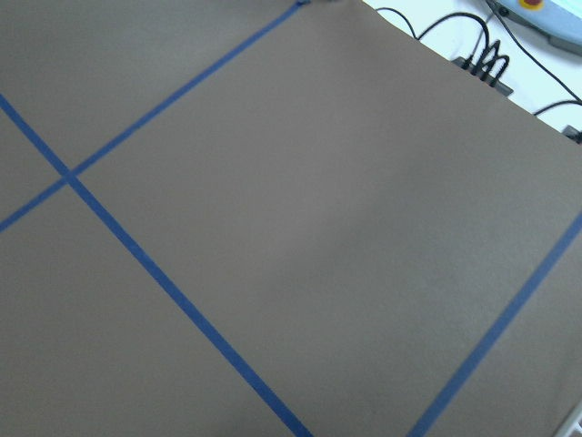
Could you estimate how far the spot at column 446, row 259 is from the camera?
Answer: 0.391m
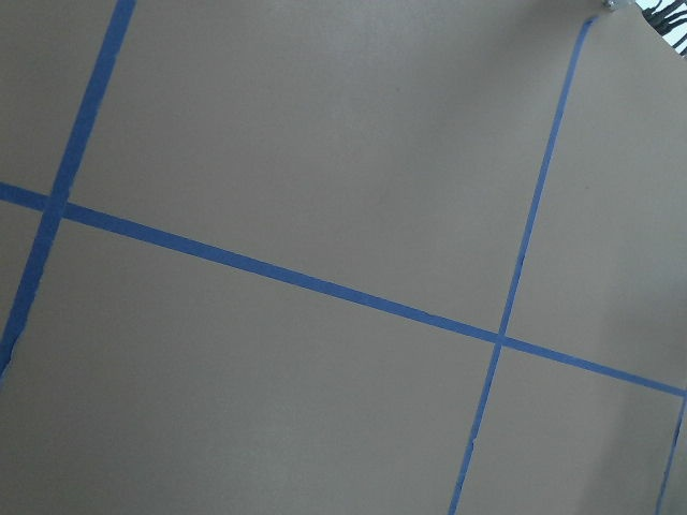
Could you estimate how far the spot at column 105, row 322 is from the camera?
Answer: 0.318m
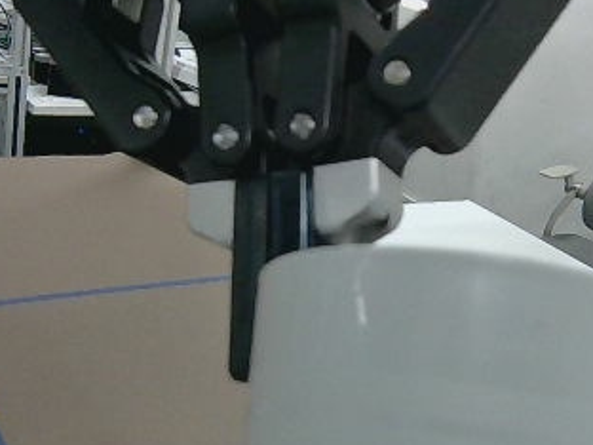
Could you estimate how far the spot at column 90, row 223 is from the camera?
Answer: 1.065m
